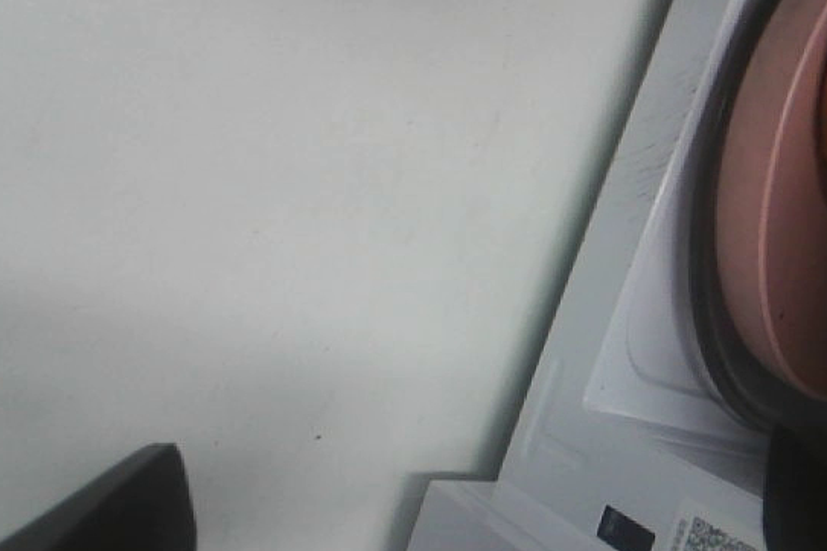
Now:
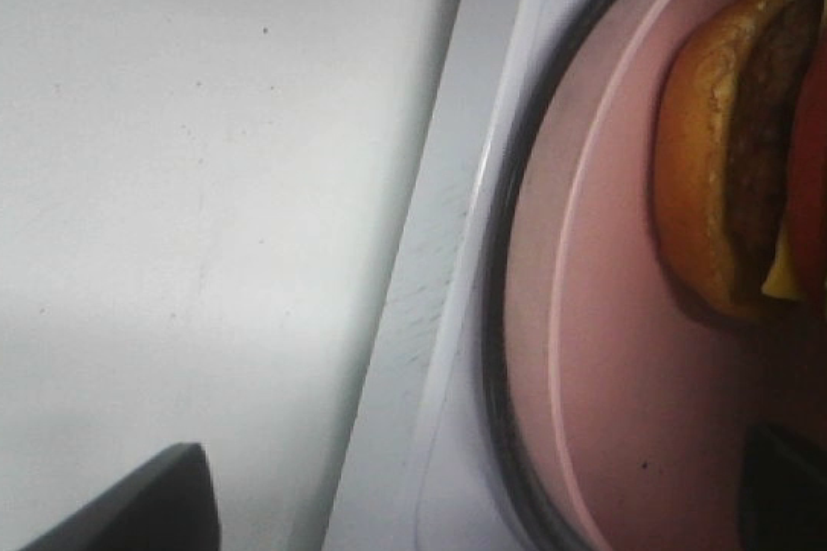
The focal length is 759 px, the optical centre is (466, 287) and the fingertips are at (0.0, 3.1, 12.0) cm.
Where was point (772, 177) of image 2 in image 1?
out of view
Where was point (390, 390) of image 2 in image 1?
[617, 219]
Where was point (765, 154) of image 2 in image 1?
out of view
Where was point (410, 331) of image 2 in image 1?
[638, 176]
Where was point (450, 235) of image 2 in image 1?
[679, 105]
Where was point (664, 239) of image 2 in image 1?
[826, 136]
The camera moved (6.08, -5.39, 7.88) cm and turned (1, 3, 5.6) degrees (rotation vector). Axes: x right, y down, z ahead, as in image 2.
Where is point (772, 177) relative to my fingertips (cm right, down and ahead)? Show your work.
In image 1: out of view, so can't triangulate
Depth ≈ 21.5 cm
Right of the camera = (x − centre x) × depth ÷ focal length = (772 − 466) × 21.5 ÷ 759 = 8.7 cm
Down from the camera = (y − centre y) × depth ÷ focal length = (177 − 287) × 21.5 ÷ 759 = -3.1 cm
From the fingertips = (right, down, depth) − fingertips = (8.7, -3.1, 21.5) − (0.0, 3.1, 12.0) = (8.7, -6.2, 9.5) cm
If I closed now, would that point be between the fingertips? no
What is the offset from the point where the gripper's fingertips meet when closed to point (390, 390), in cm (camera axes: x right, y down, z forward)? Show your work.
In image 1: (617, 219)
Lens distortion: small
Corrected for the turn = (617, 219) rotated by (-1, -3, -5.6) degrees = (569, 221)
Shift in x = 569 − 390 = 179 px
Pixels from centre = 569 − 466 = 103 px
Depth = (focal length × move right − pixels from centre × move ahead) ÷ shift = (759 × 6.08 − 103 × 7.88) ÷ 179 = (4614.72 − 811.64) ÷ 179 = 3803.08 ÷ 179 = 21.2 cm
Right of the camera = (x − centre x) × depth ÷ focal length = (390 − 466) × 21.2 ÷ 759 = -2.1 cm
Down from the camera = (y − centre y) × depth ÷ focal length = (390 − 287) × 21.2 ÷ 759 = 2.9 cm
From the fingertips = (right, down, depth) − fingertips = (-2.1, 2.9, 21.2) − (0.0, 3.1, 12.0) = (-2.1, -0.2, 9.2) cm
If I closed now, would that point be between the fingertips? no
